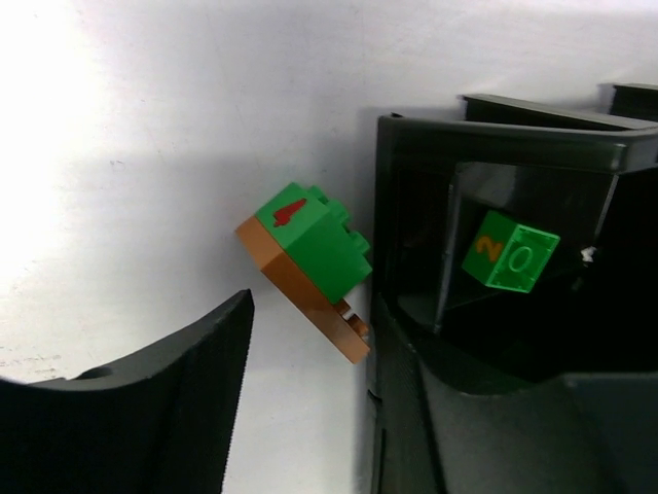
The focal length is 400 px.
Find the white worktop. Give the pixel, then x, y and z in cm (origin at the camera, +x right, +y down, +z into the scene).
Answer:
[155, 154], at (-5.3, -2.9, 12.4)

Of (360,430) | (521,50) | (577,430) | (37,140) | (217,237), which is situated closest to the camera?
(577,430)

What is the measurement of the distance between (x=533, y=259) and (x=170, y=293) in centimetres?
16.2

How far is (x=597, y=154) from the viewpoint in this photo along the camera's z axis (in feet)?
0.326

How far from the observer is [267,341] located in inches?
6.91

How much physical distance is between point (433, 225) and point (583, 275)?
0.172m

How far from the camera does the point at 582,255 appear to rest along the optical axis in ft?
0.804

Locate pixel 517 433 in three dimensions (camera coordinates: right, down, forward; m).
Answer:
(0.020, 0.019, 0.041)

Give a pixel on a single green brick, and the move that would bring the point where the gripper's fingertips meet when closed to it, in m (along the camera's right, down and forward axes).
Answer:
(509,252), offset (0.090, -0.016, 0.036)

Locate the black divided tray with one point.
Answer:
(494, 144)

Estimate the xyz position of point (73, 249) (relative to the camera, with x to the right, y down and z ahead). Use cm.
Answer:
(-8.0, 0.0, 12.5)

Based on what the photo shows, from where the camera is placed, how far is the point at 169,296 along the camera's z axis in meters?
0.147

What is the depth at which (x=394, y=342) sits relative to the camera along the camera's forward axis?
0.099 metres

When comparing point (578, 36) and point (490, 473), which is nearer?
point (490, 473)

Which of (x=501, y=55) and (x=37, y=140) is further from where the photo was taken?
(x=501, y=55)

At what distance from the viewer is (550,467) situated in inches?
1.40

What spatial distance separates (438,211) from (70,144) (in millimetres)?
111

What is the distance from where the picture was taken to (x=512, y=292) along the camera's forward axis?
229mm

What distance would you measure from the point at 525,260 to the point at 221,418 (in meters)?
0.153

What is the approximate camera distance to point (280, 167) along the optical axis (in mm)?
144
